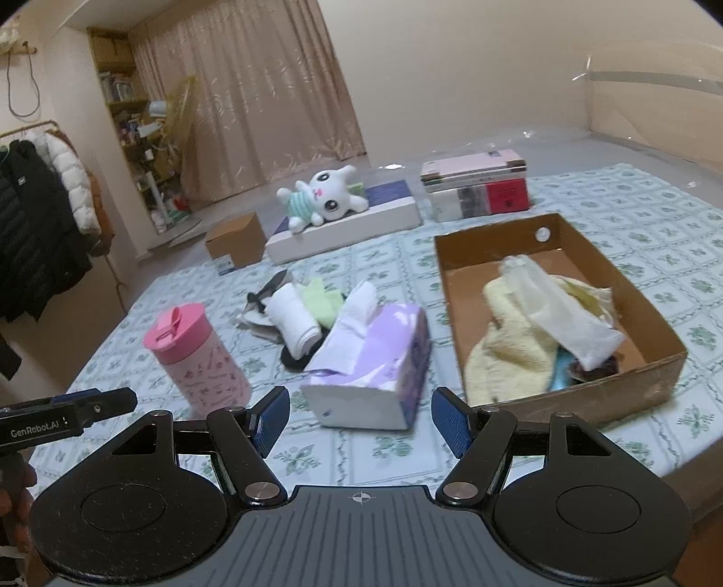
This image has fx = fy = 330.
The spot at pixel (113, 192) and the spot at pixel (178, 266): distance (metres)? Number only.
1.08
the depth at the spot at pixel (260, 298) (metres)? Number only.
0.56
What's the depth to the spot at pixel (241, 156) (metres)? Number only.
2.11
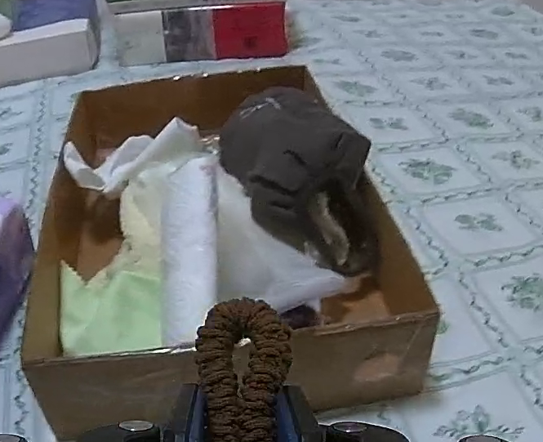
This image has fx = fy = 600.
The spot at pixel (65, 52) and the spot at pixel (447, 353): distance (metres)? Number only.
0.59
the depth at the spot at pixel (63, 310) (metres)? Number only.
0.35
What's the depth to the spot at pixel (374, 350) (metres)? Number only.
0.30
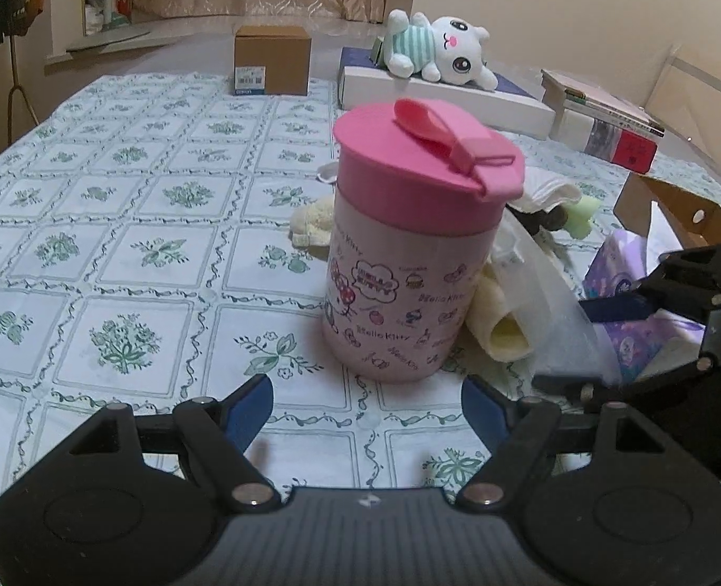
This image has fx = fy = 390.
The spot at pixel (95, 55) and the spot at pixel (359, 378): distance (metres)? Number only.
1.64
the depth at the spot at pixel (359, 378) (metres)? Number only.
0.23
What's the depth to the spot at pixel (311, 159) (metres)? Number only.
0.41
